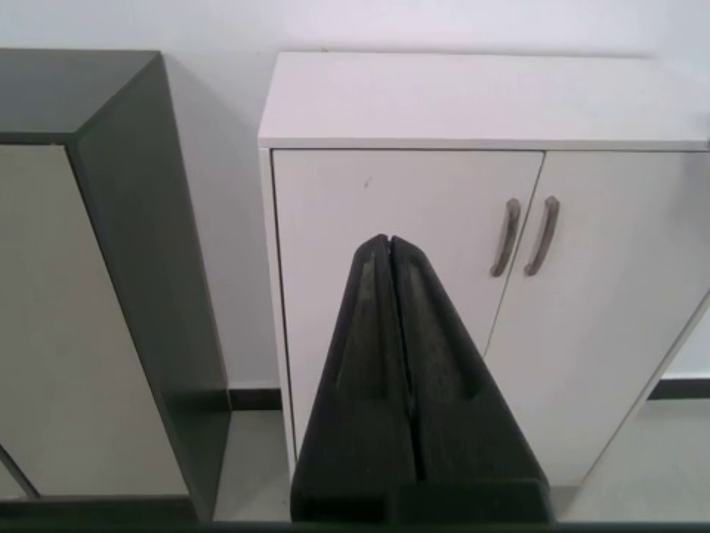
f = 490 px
<question>I want to know how far the point at (684,399) is from the camera.
A: 87.8 inches B: 44.9 inches</question>
<answer>B</answer>
<question>I want to know how far the cabinet at (456,98) is from the camera.
A: 11.6 inches B: 19.7 inches</question>
<answer>B</answer>
<question>I want to know how far the point at (232,400) is from the camera.
A: 77.7 inches B: 144.2 inches C: 41.9 inches D: 22.6 inches</question>
<answer>C</answer>
<question>I want to know how far the point at (272,363) is from the camera.
A: 3.9 inches B: 8.5 inches C: 18.3 inches D: 39.6 inches</question>
<answer>D</answer>
<question>I want to know how far the point at (605,95) is from the camera.
A: 41.0 inches B: 5.4 inches C: 20.9 inches D: 10.6 inches</question>
<answer>C</answer>
